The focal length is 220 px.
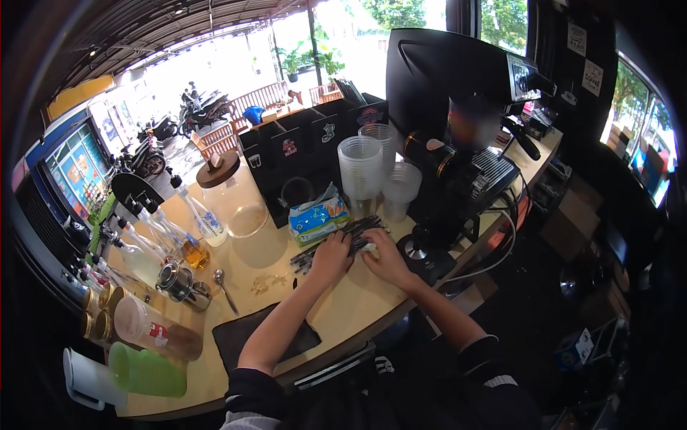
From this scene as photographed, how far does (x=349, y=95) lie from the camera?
53.6cm

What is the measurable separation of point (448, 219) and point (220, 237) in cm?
61.4

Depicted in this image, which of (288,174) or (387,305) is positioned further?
(288,174)

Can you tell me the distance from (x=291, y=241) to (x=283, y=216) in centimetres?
7.4

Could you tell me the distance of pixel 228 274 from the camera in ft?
1.692

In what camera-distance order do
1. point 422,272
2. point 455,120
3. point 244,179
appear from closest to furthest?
1. point 455,120
2. point 422,272
3. point 244,179

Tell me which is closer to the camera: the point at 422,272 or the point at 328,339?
the point at 328,339

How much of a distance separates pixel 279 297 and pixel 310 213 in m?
0.212

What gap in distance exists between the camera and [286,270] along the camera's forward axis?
51.5cm

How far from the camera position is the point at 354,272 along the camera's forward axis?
19.55 inches

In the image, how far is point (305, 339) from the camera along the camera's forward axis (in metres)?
0.395

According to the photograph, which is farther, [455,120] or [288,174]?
[288,174]

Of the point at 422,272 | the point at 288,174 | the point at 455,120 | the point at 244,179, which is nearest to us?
the point at 455,120

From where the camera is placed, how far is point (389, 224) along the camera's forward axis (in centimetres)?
57.6

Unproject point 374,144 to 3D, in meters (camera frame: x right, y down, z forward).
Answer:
(0.058, -0.165, 0.449)

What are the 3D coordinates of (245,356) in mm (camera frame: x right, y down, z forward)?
(-169, 222, 284)

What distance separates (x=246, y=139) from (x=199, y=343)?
52.9 cm

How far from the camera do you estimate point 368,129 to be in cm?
50.0

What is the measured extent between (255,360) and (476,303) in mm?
1202

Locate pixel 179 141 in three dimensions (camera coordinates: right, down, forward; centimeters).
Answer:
(-573.2, -273.4, 545.8)

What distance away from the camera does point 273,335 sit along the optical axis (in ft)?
1.024

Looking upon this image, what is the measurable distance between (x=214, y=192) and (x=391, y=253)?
1.902 feet

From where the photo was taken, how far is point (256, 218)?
622mm
